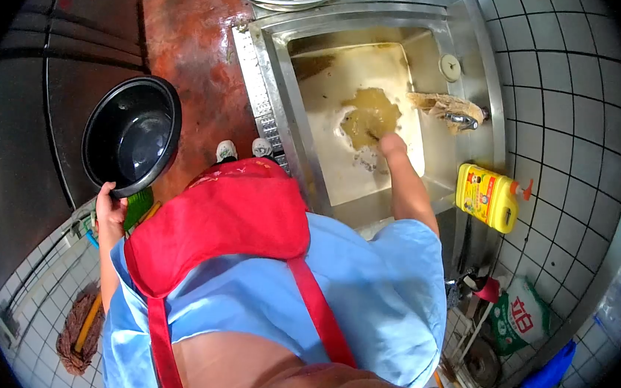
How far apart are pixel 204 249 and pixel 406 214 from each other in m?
0.351

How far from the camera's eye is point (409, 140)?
0.720 metres

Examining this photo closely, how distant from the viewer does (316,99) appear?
62.8cm

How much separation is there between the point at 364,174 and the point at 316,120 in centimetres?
24.1

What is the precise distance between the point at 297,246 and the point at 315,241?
0.028 meters

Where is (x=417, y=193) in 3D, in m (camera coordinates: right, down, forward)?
(0.206, 0.000, 0.406)

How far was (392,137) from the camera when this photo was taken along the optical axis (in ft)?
1.739

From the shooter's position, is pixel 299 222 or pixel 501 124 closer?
pixel 299 222

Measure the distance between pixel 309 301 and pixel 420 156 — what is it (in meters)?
0.723

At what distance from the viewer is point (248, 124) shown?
114.6 centimetres

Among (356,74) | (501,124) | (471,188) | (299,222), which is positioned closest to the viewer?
(299,222)

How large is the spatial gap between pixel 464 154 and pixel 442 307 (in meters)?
0.536

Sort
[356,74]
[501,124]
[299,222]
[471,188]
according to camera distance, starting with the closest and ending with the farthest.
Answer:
[299,222]
[501,124]
[471,188]
[356,74]

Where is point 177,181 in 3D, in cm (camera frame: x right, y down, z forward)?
(-77.4, -7.1, 115.7)

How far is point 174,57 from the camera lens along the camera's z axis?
2.939ft

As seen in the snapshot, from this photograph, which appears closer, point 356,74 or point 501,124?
point 501,124

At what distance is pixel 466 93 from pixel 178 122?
753 mm

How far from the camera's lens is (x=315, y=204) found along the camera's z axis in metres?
0.556

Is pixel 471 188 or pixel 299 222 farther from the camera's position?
pixel 471 188

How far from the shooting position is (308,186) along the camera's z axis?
1.761 ft

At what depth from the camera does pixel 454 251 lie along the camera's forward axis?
69.8cm

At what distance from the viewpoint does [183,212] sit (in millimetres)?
225

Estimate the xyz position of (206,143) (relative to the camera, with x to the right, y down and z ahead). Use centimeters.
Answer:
(-56.8, -27.7, 112.9)
